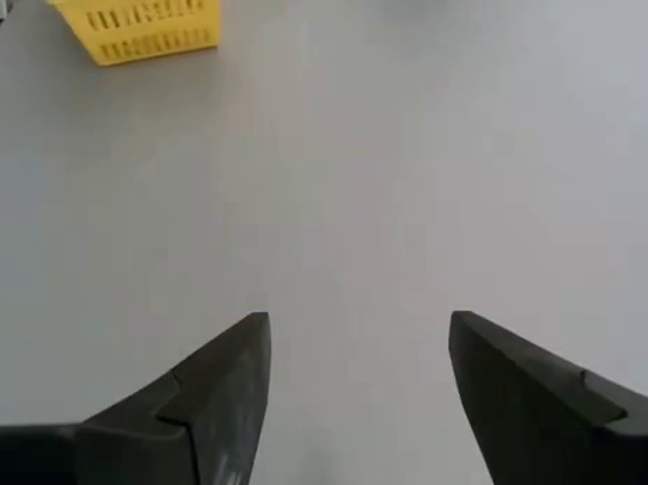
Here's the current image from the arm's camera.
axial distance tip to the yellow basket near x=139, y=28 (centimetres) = 24
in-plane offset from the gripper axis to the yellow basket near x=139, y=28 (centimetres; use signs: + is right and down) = -13, -9
